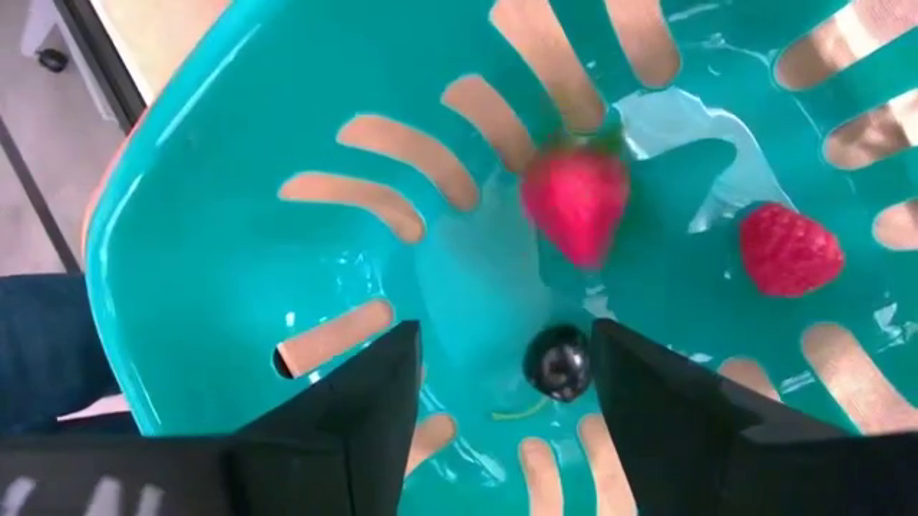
[request] Hey, how wide's the blurred strawberry, in inches? Tell me briefly.
[reply] Just about 1.4 inches.
[request] If I drew a straight line from the blurred strawberry seen at (x=575, y=201) to the raspberry seen at (x=789, y=247), how long would it be, in inches? Tell me briefly.
[reply] I'd say 2.4 inches.
